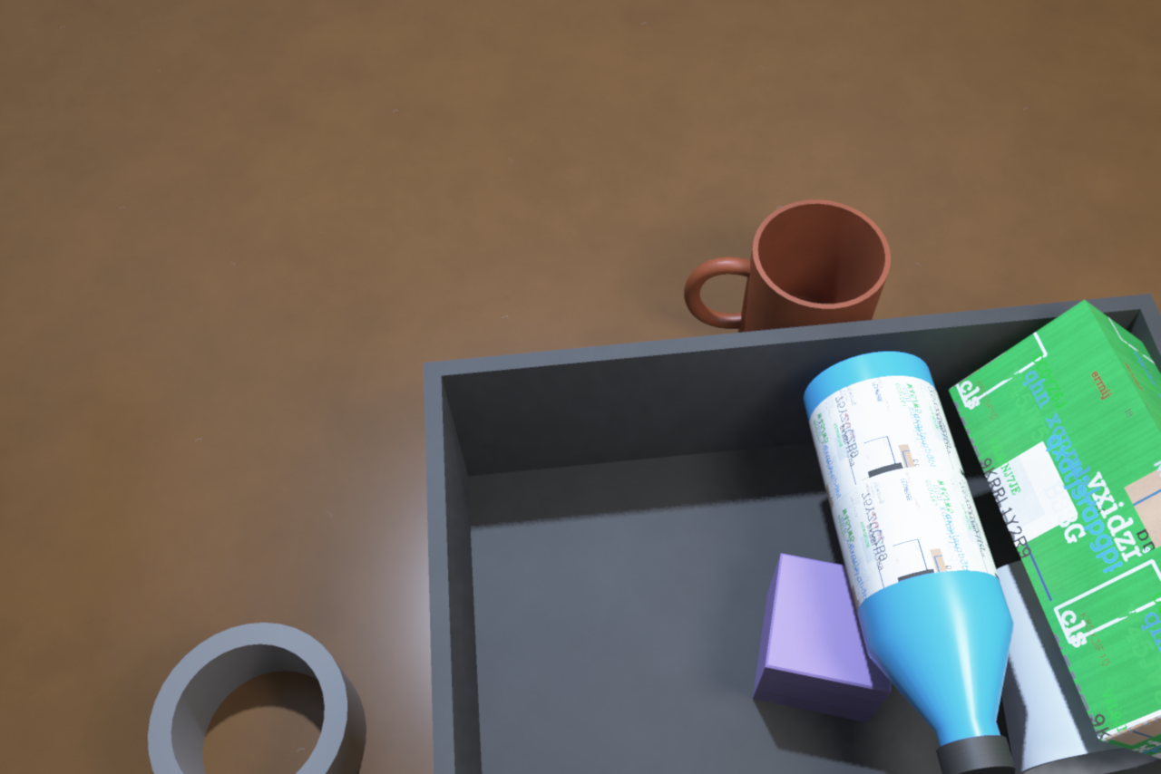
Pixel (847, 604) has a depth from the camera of 21.6 inches.
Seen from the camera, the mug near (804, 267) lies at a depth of 27.2 inches.
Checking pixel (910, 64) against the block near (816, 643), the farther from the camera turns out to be pixel (910, 64).
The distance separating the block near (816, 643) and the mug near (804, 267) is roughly 10.0 inches.
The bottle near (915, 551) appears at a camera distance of 19.4 inches.
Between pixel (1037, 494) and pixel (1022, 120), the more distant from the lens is pixel (1022, 120).
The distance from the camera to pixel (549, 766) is 22.5 inches.
